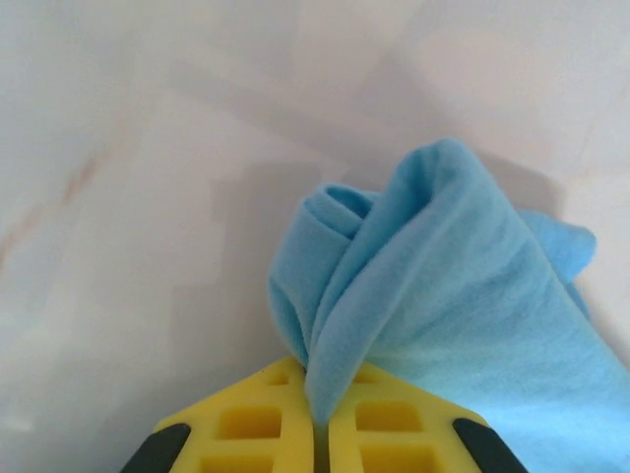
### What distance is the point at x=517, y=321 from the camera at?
10 centimetres

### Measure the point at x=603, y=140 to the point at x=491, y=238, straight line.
6 centimetres

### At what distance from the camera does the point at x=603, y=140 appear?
12 centimetres

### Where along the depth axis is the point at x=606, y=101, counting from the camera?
11 centimetres

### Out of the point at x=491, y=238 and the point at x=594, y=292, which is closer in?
The point at x=491, y=238

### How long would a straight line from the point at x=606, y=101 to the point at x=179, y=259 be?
13 centimetres

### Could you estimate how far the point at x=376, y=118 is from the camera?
11 centimetres

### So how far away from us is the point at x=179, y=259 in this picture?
10 centimetres

